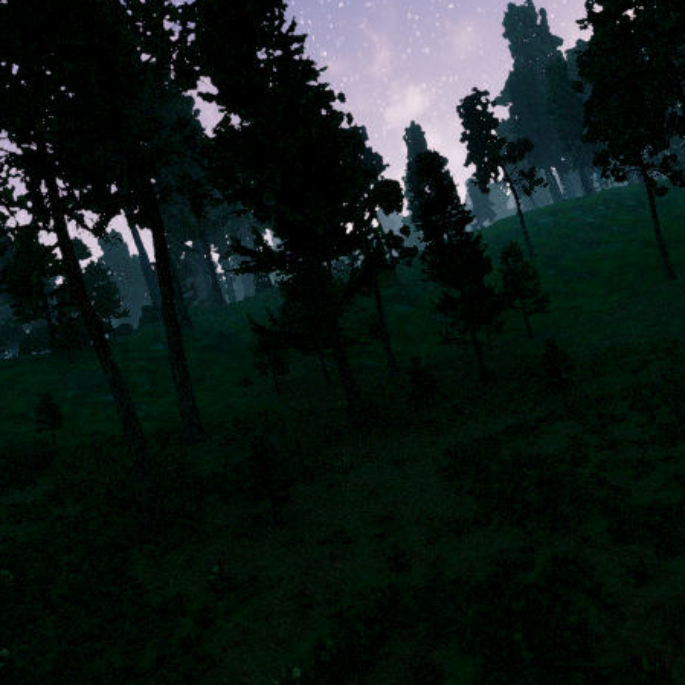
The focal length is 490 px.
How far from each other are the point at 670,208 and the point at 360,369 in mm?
55522

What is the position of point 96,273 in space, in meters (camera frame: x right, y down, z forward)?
(-37.57, -10.85, 75.82)

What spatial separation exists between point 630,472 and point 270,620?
12.8 meters

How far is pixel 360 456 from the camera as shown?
2672 centimetres

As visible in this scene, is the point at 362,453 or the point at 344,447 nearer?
the point at 362,453

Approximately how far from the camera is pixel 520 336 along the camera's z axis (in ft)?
156

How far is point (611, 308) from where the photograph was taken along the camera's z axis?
151 feet

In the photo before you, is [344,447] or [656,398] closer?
[656,398]

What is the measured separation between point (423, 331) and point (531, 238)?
1247 inches

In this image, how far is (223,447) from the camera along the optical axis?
3043 centimetres

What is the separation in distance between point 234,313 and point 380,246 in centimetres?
4796

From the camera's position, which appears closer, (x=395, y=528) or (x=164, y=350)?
(x=395, y=528)

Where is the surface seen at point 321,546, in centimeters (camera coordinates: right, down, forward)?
(-71, 703, 1803)

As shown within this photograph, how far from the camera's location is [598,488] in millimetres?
16966

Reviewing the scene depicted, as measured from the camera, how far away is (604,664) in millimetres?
10434

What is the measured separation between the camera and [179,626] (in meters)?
15.3

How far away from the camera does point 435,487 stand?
2072 centimetres

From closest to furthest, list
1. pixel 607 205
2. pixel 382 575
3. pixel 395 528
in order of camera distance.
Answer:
pixel 382 575, pixel 395 528, pixel 607 205

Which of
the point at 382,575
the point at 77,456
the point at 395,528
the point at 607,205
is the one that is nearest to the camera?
the point at 382,575

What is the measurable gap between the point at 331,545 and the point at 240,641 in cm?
453

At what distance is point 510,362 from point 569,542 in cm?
2280

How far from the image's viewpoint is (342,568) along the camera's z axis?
16435 millimetres

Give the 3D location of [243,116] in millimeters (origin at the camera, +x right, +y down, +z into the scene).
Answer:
(-5430, -12419, 25775)
